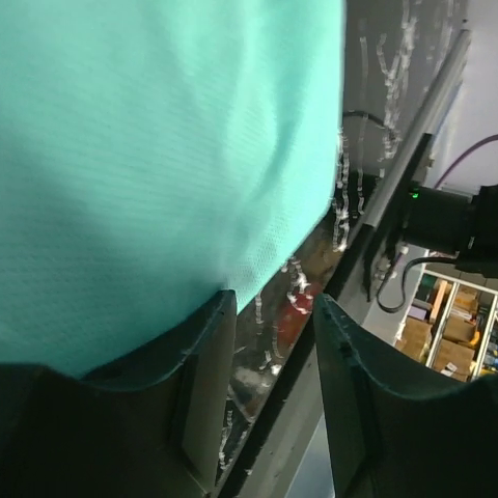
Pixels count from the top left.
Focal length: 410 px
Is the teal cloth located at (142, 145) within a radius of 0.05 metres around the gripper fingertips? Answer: no
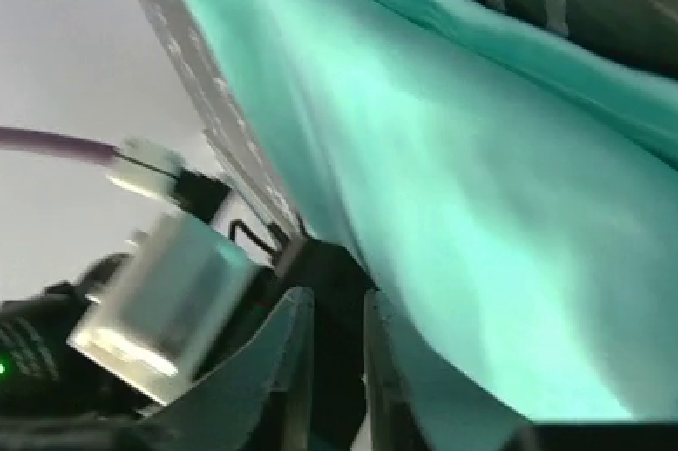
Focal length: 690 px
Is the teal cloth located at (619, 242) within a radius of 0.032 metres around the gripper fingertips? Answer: no
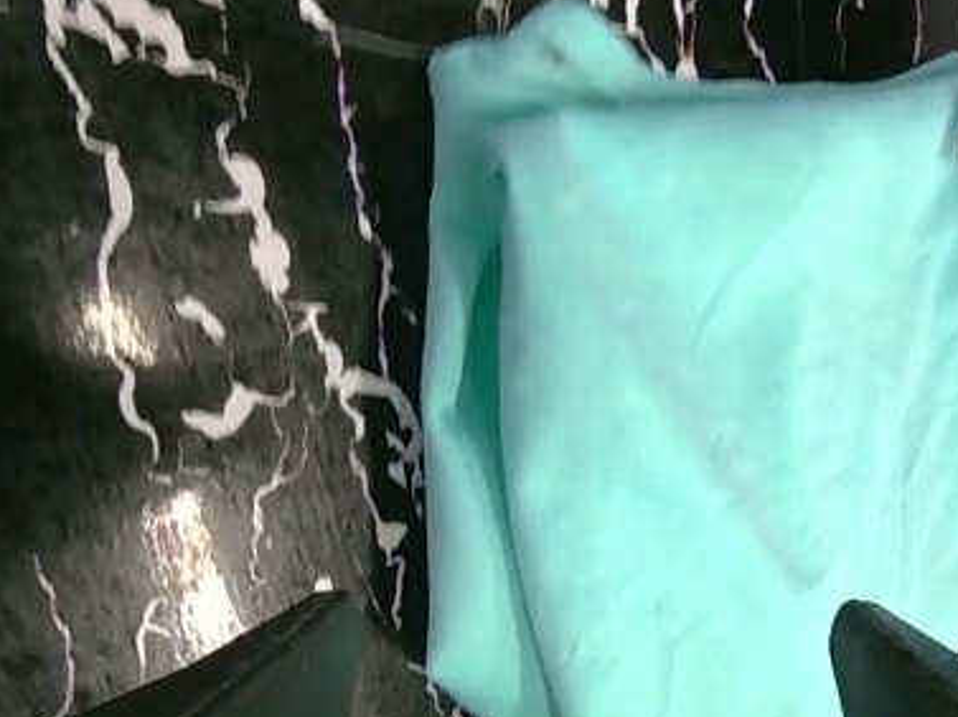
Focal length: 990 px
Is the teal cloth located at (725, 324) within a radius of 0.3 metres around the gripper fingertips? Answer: yes
